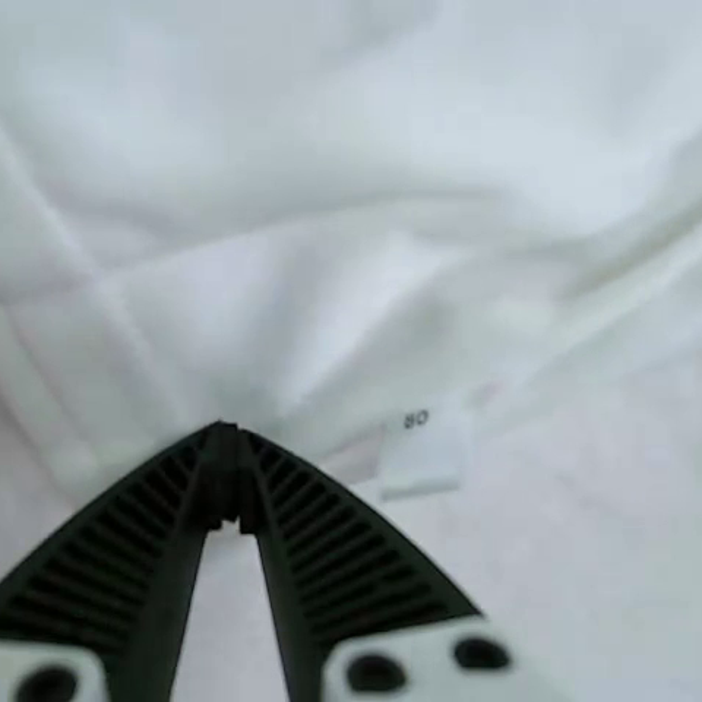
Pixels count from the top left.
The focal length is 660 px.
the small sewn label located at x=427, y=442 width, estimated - 19 millimeters
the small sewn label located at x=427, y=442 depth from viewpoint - 143 millimeters
